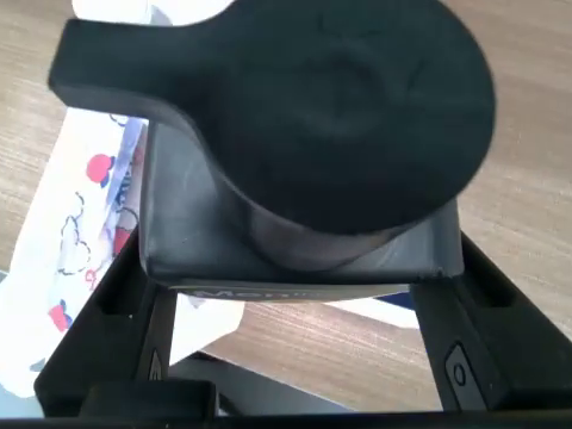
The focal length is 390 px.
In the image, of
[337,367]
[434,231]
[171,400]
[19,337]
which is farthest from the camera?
[337,367]

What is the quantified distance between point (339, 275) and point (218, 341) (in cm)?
32.4

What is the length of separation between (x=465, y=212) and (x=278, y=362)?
0.783ft

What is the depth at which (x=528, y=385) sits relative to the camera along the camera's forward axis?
0.070 metres

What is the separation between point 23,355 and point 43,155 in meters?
0.221

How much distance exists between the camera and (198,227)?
0.239 ft

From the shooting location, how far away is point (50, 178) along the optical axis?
316 mm

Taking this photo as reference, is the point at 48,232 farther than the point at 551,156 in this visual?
No

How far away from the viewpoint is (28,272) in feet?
0.978

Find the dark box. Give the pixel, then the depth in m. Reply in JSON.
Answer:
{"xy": [180, 227], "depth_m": 0.073}

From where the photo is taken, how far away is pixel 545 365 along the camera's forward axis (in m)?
0.073

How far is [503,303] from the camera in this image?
89 millimetres

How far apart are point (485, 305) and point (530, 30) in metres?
0.455

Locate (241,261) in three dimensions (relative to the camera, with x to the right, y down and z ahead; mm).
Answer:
(-8, 9, 73)

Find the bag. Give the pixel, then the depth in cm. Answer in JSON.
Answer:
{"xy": [68, 274], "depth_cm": 32.9}

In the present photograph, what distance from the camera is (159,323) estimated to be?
8.7cm

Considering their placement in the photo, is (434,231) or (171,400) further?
(434,231)

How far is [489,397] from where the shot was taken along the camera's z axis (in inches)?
2.97

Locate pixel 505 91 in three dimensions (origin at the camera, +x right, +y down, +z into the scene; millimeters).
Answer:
(227, -129, 422)
